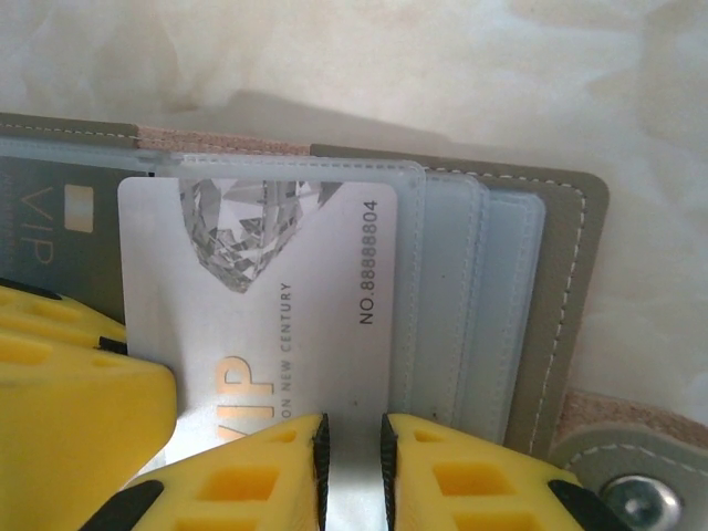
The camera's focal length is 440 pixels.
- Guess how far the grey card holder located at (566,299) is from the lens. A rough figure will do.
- 0.08 m
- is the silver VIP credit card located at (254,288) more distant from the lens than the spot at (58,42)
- Nope
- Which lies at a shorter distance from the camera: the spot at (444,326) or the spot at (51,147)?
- The spot at (444,326)
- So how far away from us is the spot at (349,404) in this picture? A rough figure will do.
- 0.09 m
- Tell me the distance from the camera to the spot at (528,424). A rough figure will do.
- 0.08 m
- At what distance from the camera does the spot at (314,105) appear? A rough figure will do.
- 0.10 m
